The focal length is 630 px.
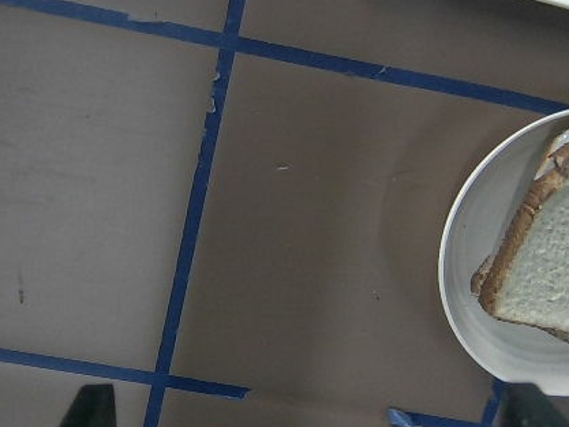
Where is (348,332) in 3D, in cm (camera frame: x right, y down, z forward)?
(4.5, 8.3, 45.3)

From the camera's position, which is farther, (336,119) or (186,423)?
(186,423)

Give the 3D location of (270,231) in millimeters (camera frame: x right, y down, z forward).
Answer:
(-9, 12, 428)

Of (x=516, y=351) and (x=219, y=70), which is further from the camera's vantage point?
(x=516, y=351)

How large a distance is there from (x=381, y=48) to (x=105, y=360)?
0.924 feet

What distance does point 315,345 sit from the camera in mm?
454

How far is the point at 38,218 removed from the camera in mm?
410

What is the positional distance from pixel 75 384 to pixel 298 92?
0.253 metres

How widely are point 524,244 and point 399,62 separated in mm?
139

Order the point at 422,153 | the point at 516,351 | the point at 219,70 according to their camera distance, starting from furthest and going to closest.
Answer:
the point at 516,351 → the point at 422,153 → the point at 219,70

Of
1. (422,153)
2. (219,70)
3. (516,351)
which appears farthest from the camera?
(516,351)

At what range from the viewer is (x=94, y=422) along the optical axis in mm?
130

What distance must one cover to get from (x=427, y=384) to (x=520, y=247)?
0.424 ft

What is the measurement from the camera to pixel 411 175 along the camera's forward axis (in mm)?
428

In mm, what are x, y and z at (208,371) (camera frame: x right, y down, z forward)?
(-54, 111, 451)

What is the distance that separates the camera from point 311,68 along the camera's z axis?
402 millimetres

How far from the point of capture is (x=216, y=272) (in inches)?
17.00

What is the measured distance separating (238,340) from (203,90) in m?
0.175

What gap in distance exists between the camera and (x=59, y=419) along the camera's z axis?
0.449 meters

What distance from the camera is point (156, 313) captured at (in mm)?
435

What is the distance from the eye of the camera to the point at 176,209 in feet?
1.370

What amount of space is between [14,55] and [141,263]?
0.157m
